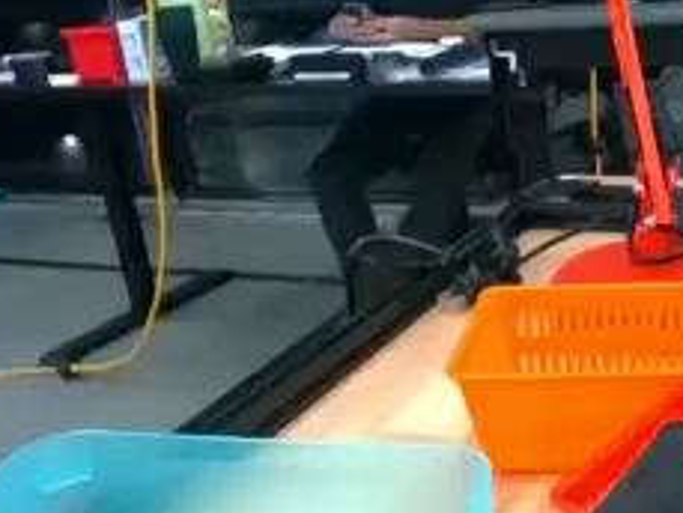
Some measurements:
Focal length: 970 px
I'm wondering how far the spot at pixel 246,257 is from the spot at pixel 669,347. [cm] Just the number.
320.1
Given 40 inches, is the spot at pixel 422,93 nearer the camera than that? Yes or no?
no
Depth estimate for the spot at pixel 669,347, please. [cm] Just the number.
49.4
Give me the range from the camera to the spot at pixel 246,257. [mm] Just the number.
3658
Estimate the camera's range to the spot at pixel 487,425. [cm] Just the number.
43.2
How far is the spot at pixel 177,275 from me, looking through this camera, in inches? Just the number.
141.1
